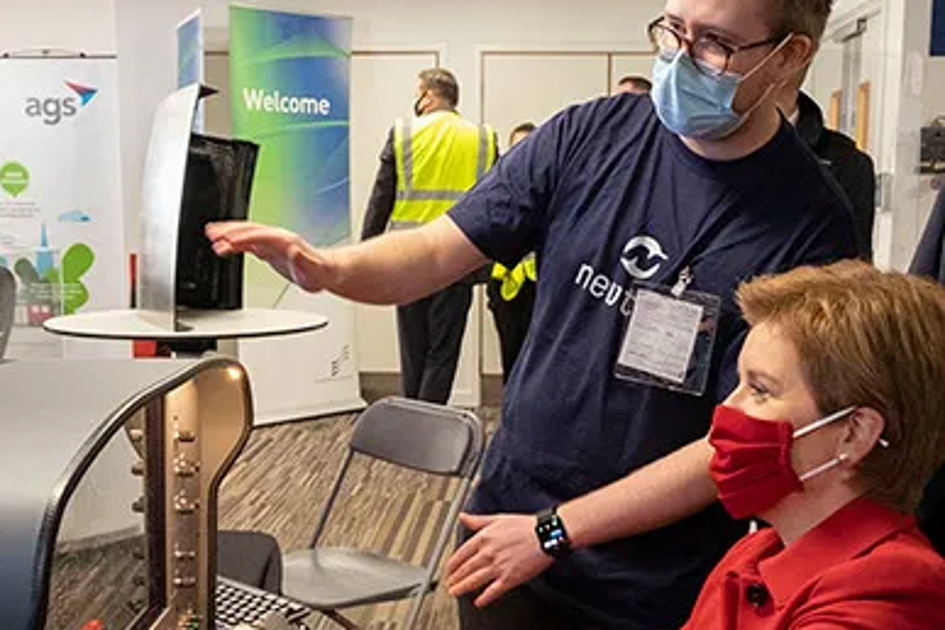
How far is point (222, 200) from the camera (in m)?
2.184
